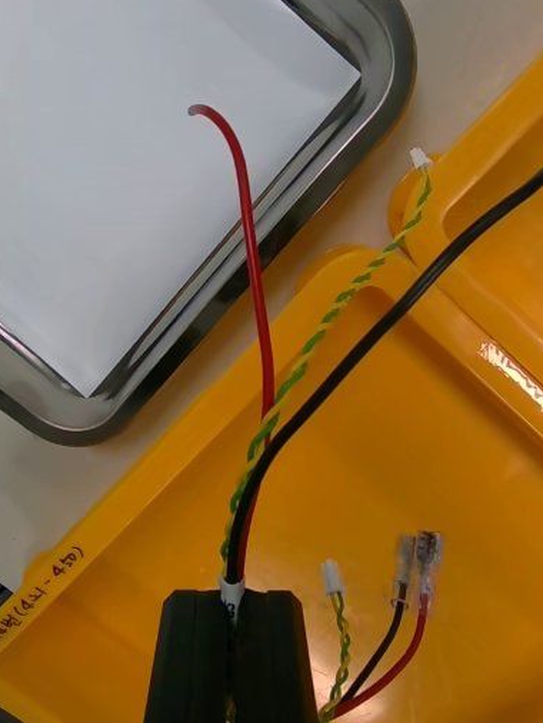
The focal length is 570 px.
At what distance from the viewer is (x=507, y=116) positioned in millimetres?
199

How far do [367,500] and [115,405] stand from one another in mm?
151

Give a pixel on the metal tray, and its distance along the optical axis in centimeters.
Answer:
(376, 36), 22.6 centimeters

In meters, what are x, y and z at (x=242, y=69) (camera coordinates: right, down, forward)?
(-0.013, -0.134, 0.251)

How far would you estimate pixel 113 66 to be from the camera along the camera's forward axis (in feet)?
0.818

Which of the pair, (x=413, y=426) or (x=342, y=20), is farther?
(x=413, y=426)

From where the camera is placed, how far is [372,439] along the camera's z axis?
1.030 feet

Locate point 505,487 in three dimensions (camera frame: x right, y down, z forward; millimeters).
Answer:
(129, 70, 324)

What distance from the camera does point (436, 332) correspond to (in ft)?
0.750

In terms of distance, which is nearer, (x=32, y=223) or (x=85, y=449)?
(x=32, y=223)

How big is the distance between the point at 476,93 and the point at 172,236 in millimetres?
157

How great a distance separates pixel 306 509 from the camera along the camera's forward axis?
0.328 metres

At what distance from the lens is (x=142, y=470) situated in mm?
248

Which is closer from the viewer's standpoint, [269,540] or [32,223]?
[32,223]

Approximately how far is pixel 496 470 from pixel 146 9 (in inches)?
11.56

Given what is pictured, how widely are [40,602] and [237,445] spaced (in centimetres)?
12.5

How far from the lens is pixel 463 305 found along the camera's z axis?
224mm

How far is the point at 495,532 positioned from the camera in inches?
13.15
